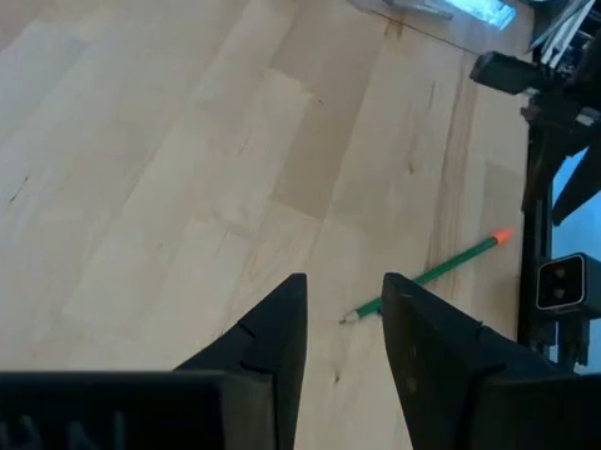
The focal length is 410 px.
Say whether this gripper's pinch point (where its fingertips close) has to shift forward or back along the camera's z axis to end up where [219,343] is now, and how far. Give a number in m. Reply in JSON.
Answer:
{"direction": "back", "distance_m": 0.040}

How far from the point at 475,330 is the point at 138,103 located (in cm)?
32.9

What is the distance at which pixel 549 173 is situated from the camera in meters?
0.291

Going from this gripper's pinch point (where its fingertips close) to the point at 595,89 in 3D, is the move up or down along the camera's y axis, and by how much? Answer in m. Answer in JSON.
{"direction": "up", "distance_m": 0.107}

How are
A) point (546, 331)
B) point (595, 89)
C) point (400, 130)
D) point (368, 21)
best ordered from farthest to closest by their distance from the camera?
point (368, 21) > point (400, 130) > point (546, 331) > point (595, 89)

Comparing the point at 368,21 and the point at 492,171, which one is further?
the point at 368,21

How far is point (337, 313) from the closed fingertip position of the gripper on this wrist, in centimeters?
20.1

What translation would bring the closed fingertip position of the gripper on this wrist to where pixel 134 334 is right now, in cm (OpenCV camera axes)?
(-11.9, 5.1, 15.4)

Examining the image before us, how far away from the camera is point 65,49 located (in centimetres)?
33.4

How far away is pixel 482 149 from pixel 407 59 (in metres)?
0.127

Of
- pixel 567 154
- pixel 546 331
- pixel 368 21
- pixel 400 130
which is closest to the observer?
pixel 567 154

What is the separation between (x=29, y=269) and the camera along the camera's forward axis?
26.2 cm

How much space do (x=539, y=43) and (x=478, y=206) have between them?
266 mm

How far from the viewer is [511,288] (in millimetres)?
355

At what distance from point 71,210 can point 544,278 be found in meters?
0.376

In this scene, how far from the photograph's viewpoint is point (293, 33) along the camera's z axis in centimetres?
40.9

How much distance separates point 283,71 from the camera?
38.5cm

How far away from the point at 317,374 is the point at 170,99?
0.817 feet

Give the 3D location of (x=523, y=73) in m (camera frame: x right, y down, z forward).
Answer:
(0.147, -0.100, 0.264)

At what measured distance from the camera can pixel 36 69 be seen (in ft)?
1.051

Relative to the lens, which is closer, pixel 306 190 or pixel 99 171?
pixel 99 171

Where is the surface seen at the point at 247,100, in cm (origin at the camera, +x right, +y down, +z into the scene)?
(-4.7, -11.0, 36.1)

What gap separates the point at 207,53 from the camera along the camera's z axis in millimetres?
371

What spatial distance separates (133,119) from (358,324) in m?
0.239

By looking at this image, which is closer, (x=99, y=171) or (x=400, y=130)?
(x=99, y=171)

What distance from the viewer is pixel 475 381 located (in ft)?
0.187

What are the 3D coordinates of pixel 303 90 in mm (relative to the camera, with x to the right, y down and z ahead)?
(3, -126, 382)
